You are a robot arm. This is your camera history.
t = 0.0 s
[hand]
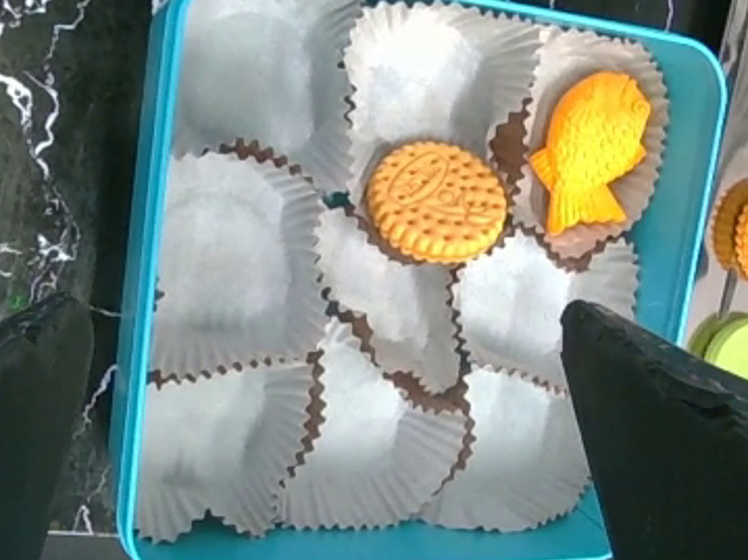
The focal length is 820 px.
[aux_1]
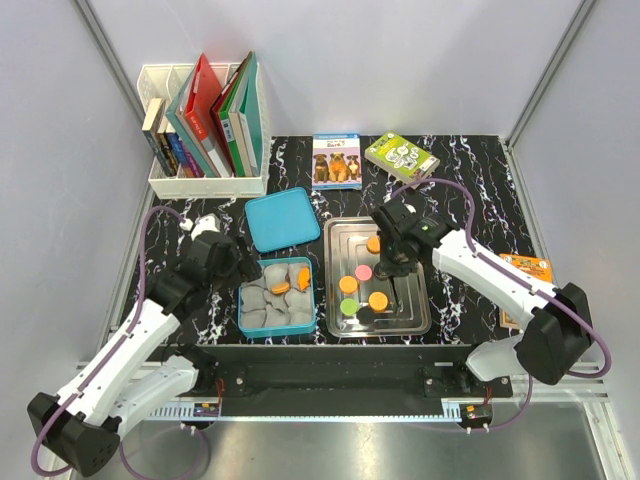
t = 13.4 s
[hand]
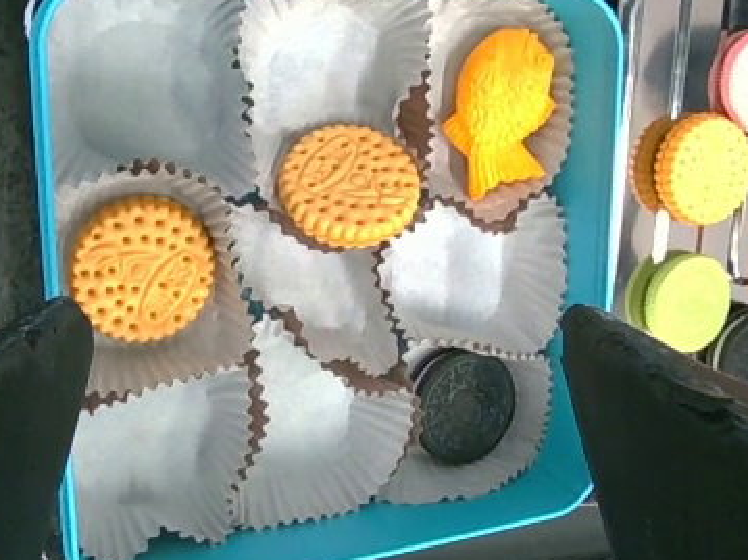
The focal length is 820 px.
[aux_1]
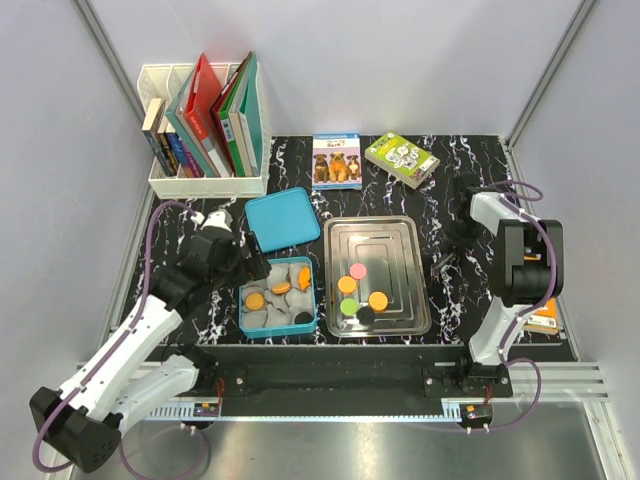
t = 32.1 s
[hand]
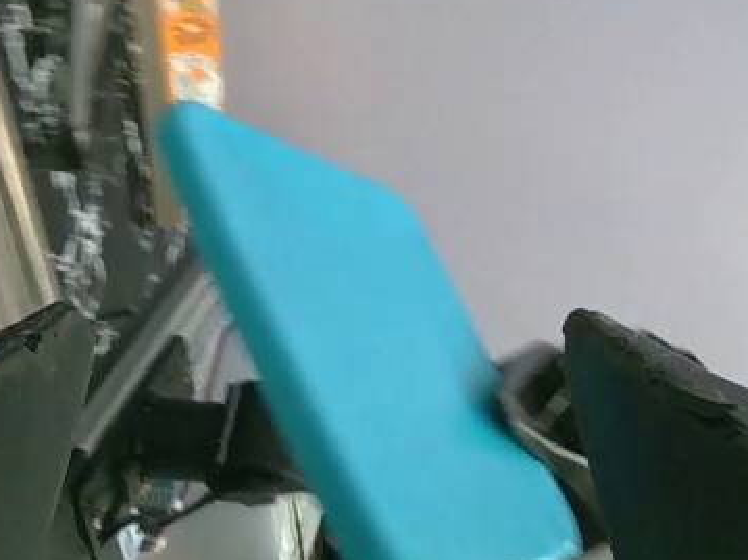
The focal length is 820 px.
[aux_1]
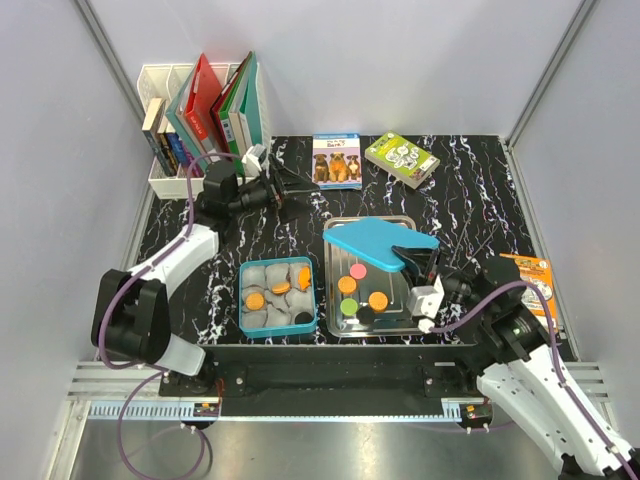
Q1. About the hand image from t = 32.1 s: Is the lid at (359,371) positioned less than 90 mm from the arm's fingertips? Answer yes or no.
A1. No

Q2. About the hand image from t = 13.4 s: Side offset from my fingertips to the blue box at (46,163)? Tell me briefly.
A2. 75 mm left, more or less.

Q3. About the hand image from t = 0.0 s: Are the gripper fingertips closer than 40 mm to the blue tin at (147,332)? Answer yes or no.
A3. No

